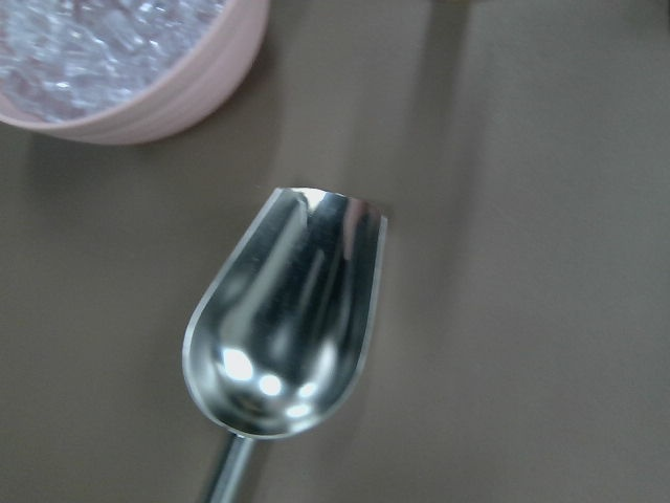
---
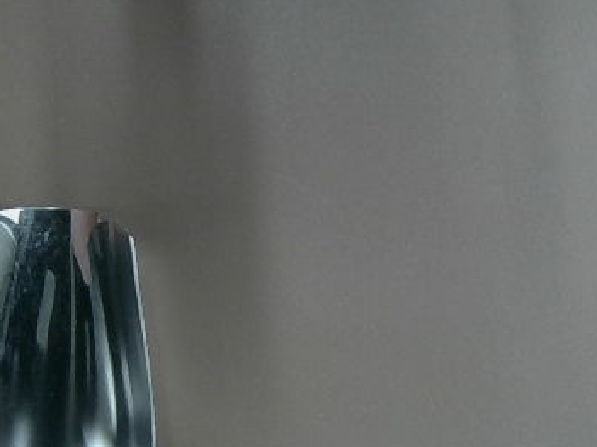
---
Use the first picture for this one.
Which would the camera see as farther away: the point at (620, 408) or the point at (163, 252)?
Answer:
the point at (163, 252)
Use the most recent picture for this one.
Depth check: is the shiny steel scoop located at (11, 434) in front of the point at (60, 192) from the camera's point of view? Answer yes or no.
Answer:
yes
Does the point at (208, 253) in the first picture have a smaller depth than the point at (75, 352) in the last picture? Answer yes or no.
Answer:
no
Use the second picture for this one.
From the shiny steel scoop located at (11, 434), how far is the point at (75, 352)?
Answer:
0.034 m
